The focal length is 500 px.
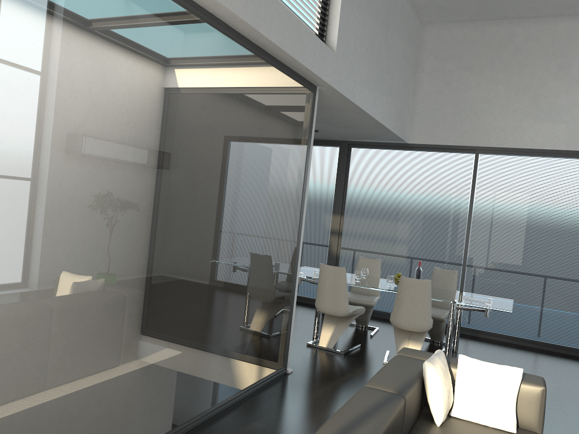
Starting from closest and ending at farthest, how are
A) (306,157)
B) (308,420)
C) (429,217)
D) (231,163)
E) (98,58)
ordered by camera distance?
(98,58) → (231,163) → (308,420) → (306,157) → (429,217)

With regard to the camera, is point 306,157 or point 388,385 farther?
point 306,157

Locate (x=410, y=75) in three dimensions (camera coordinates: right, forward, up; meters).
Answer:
(1.76, 7.30, 2.06)

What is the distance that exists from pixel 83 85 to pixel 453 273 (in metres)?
5.35

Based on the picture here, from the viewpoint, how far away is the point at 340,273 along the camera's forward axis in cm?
551

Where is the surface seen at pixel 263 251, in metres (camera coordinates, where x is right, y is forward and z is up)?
(-0.21, 4.06, -0.28)

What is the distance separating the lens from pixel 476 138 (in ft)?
23.6

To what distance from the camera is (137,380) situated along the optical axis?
2.84 m

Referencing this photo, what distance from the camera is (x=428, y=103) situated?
24.6 ft

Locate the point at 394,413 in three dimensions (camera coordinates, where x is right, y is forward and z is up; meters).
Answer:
(0.50, 2.38, -0.93)

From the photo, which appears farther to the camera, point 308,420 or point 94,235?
point 308,420

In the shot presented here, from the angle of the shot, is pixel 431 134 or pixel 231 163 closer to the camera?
pixel 231 163

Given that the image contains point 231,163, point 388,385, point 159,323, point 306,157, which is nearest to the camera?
point 388,385

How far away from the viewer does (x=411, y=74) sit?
7320 millimetres

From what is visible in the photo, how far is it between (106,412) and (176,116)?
5.46ft

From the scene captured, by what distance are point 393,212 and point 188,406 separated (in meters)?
5.09

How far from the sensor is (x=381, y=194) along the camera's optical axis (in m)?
7.78

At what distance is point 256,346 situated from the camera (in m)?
4.12

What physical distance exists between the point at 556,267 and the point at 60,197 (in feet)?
21.2

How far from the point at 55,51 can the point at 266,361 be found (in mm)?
3042

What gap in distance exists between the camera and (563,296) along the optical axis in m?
6.69

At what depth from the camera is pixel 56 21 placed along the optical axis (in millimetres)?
2132

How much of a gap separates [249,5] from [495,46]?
204 inches
